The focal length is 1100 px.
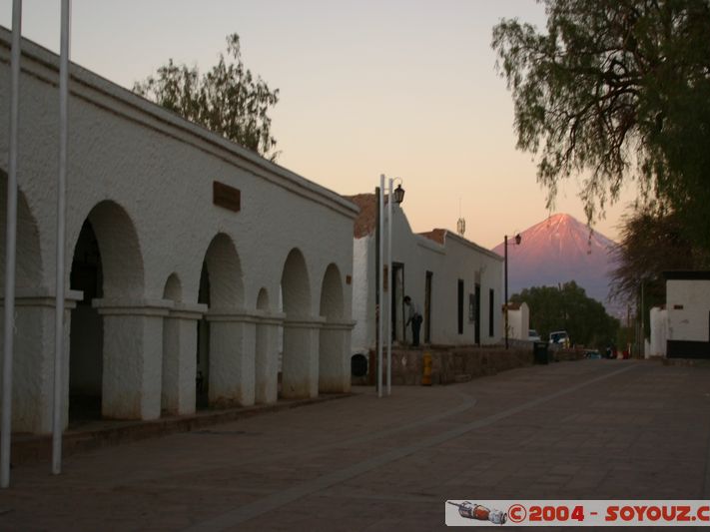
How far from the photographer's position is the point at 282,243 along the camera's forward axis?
19.3 metres

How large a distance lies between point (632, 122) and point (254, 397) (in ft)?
48.9

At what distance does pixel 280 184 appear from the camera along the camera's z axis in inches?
750

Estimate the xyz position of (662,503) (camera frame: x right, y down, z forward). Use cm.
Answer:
(240, 185, 855)

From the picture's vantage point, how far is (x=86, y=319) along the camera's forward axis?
18.7 metres

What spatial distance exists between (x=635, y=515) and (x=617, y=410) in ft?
35.6

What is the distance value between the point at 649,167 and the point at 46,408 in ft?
61.1

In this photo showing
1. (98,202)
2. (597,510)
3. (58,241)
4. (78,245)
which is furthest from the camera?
(78,245)

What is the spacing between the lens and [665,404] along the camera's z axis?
797 inches

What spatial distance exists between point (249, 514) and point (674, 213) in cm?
2023

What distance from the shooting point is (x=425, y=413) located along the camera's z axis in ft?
59.6

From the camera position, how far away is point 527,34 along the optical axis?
93.3 ft

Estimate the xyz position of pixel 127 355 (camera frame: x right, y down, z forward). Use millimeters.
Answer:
(-2931, 1157, 14116)

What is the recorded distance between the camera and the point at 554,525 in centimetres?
777

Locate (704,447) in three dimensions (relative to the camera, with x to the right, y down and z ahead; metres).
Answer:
(4.10, 2.13, 12.87)

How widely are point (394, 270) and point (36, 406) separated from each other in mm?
20157

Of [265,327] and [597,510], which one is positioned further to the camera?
[265,327]

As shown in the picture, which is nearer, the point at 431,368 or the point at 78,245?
the point at 78,245

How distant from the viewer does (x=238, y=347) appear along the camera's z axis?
1734 centimetres

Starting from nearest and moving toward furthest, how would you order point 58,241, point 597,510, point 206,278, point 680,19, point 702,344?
point 597,510, point 58,241, point 206,278, point 680,19, point 702,344

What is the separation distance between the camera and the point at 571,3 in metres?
28.0

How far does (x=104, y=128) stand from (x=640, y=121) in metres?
15.6

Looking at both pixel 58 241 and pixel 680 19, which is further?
pixel 680 19
